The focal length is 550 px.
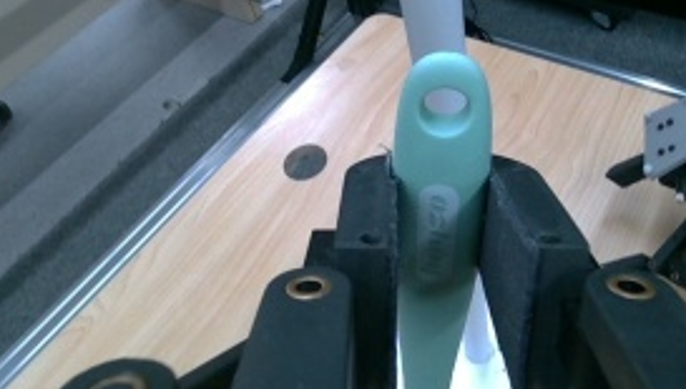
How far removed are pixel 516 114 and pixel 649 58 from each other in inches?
43.00

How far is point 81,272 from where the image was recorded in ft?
4.53

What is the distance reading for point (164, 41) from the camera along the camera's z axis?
6.173ft

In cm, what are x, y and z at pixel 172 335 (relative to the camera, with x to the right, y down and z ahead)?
(-15.6, 12.9, 51.7)

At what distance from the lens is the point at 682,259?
1.194ft

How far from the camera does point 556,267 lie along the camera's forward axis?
7.4 centimetres

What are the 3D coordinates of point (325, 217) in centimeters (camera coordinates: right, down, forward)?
(-1.7, 2.2, 55.3)

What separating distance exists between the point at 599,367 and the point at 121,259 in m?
1.42

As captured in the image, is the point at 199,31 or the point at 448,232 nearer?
the point at 448,232

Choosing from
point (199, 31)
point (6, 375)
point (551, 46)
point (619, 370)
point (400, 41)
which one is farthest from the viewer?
point (199, 31)

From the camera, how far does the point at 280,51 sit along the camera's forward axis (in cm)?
171.3

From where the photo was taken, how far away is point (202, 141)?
5.092 feet

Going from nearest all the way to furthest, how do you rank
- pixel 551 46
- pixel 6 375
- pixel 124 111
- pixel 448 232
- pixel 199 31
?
pixel 448 232
pixel 6 375
pixel 551 46
pixel 124 111
pixel 199 31

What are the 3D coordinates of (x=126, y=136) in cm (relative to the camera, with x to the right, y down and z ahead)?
(-62.8, -17.1, 162.7)

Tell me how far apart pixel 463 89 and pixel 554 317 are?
37 millimetres

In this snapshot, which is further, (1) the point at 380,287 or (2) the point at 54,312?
(2) the point at 54,312

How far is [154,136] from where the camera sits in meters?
1.60

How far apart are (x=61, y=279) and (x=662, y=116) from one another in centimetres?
138.8

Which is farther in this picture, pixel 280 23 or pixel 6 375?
pixel 280 23

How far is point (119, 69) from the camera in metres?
1.84

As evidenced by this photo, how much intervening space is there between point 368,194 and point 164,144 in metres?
1.58

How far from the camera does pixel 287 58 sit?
5.517 ft

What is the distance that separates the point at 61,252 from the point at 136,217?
0.20 m
